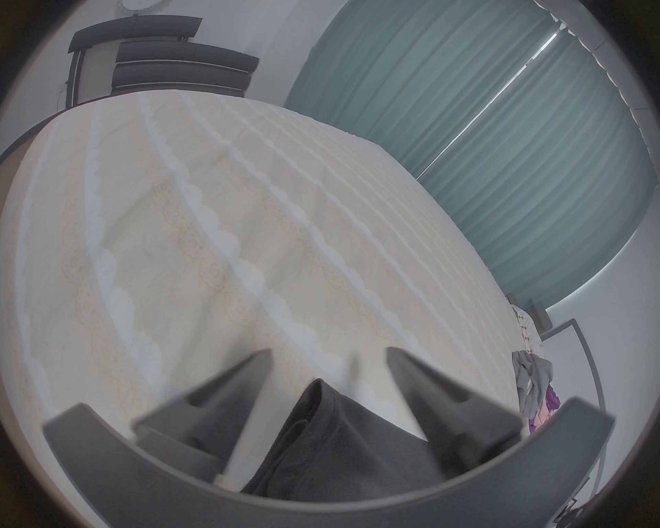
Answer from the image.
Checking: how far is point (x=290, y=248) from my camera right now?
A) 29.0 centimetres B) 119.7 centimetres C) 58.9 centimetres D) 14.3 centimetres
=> D)
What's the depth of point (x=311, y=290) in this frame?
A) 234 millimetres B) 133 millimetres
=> B)
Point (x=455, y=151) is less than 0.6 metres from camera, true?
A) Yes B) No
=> B)
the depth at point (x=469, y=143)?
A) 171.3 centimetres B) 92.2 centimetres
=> B)
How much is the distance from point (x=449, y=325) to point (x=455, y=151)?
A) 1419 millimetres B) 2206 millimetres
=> A)
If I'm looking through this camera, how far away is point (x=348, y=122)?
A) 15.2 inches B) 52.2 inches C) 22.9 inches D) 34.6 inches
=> B)
